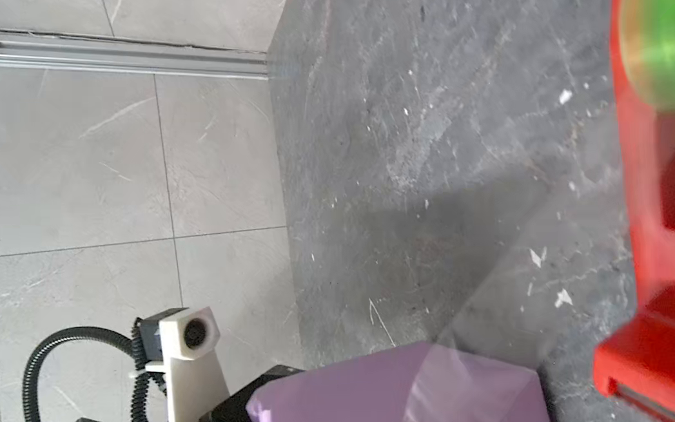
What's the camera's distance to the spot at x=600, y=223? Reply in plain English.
Relative to the camera, the spot at x=600, y=223 sits at a depth of 17 centimetres.
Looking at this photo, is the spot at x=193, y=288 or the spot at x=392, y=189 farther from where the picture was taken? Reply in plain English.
Measured from the camera, the farther of the spot at x=193, y=288 and the spot at x=392, y=189 is the spot at x=193, y=288.
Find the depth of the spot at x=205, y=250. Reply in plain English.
The z-distance from the camera to the spot at x=205, y=250 is 81 centimetres.
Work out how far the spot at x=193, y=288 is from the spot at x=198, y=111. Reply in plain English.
Going straight from the spot at x=193, y=288 to the spot at x=198, y=111 covers 29 centimetres.
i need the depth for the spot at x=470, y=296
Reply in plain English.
The depth at the spot at x=470, y=296 is 27 centimetres.
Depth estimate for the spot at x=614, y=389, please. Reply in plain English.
From where the picture was taken, the spot at x=614, y=389 is about 10 centimetres away.
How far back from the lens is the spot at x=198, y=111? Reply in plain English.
From where the picture was taken, the spot at x=198, y=111 is about 83 centimetres away.
